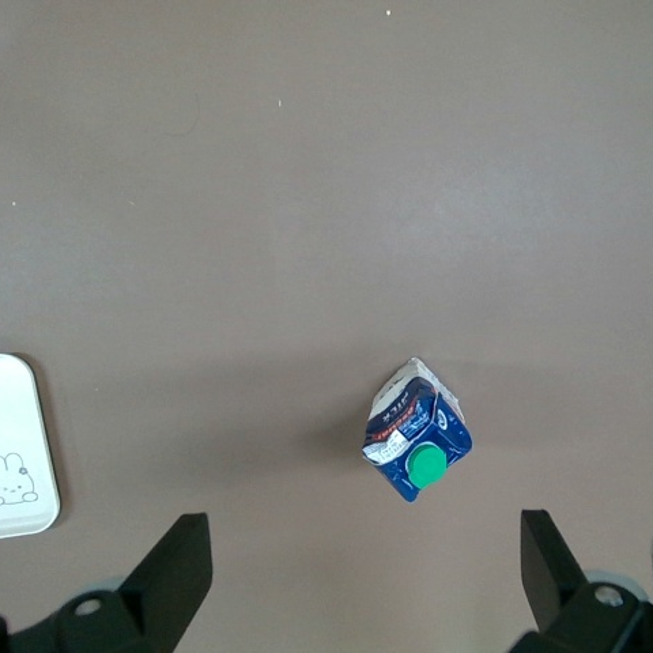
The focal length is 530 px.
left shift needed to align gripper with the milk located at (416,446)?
No
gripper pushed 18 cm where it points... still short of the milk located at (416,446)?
Yes
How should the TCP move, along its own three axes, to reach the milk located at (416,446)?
2.7 cm right, 6.7 cm down, 25.9 cm forward
